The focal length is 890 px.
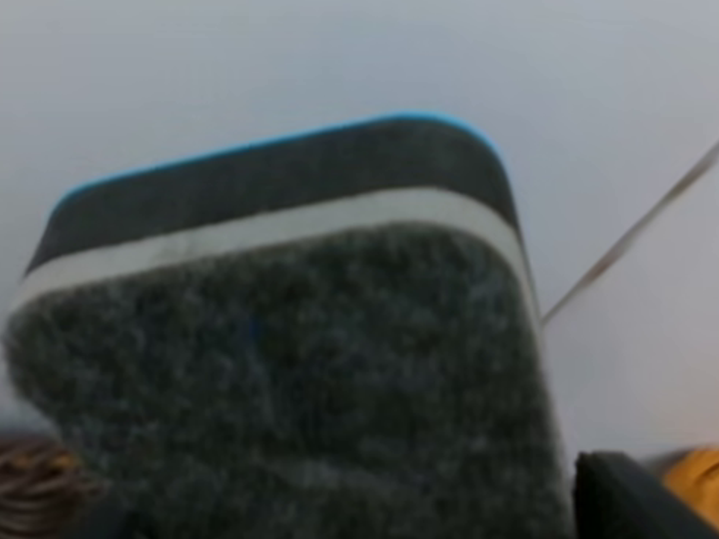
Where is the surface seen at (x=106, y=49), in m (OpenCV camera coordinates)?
(-0.081, -0.070, 0.284)

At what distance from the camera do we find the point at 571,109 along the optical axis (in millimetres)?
311

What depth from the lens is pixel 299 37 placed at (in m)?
0.288

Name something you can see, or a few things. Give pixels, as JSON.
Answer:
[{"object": "eraser", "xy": [299, 394]}]

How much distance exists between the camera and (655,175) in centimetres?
32.9

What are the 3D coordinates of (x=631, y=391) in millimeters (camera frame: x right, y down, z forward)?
(117, 52, 388)

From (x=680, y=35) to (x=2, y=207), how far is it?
9.32 inches

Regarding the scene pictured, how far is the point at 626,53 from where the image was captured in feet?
0.989

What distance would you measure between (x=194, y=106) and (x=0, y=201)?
7.6 centimetres

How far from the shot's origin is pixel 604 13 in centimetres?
29.3

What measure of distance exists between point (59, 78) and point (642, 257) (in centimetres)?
22.2

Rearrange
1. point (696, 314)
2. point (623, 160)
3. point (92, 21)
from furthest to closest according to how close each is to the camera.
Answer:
point (696, 314), point (623, 160), point (92, 21)

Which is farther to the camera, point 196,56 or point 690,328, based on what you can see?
point 690,328

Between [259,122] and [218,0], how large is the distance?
0.140 ft

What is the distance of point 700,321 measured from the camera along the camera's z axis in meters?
0.370

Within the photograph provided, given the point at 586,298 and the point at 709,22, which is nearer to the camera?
the point at 709,22

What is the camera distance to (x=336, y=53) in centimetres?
29.2

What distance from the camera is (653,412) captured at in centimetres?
39.6
